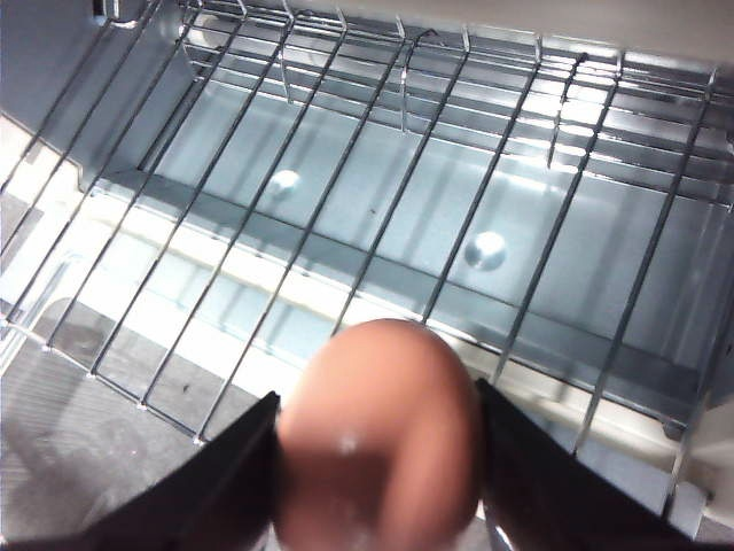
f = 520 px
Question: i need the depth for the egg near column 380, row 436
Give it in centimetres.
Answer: 8.6

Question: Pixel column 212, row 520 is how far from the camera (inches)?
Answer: 3.0

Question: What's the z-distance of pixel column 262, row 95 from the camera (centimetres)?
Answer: 26.9

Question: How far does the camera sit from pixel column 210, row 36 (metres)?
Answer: 0.272

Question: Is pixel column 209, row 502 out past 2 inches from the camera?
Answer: Yes.

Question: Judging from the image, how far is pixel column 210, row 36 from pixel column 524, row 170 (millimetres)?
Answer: 179

